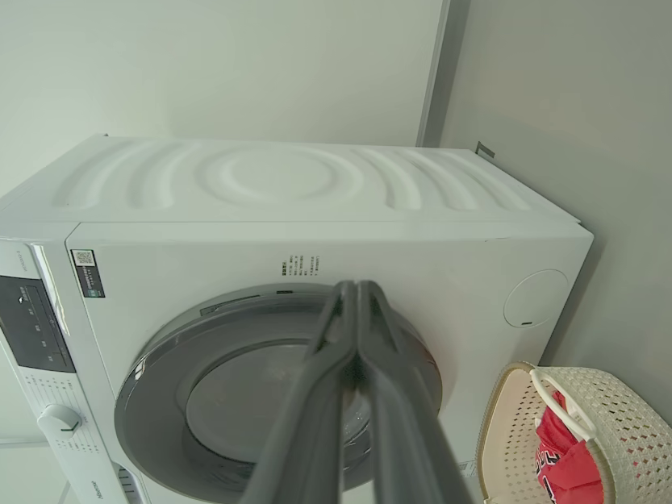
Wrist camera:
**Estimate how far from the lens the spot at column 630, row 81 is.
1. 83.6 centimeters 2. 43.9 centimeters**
2

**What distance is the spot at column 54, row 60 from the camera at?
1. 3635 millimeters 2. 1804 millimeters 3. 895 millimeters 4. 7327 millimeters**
3

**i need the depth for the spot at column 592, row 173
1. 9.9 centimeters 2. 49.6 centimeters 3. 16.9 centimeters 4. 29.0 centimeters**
2

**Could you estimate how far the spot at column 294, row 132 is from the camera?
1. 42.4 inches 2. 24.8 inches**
1

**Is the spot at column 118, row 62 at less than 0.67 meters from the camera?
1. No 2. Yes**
1

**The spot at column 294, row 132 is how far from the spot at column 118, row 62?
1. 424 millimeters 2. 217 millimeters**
1

